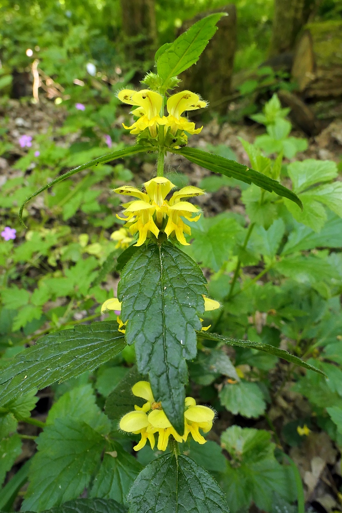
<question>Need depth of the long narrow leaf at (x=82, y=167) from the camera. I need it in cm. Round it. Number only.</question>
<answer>10</answer>
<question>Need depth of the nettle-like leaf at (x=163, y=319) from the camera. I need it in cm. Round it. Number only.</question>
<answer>10</answer>
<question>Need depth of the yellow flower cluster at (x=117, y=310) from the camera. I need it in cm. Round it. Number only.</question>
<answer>13</answer>
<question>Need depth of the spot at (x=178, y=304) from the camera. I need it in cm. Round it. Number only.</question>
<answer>10</answer>
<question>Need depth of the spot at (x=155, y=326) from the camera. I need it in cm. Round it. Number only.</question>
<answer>10</answer>
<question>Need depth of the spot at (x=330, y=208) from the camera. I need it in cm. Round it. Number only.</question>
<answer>17</answer>
